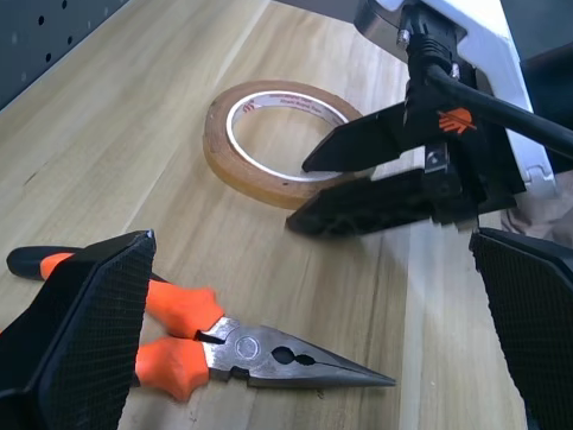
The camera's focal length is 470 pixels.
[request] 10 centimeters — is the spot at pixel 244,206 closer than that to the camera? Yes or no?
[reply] no
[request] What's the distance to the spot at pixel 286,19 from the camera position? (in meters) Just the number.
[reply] 0.401
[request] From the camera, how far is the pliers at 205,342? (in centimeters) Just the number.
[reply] 18.5
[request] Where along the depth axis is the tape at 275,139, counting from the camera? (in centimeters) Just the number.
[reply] 28.8
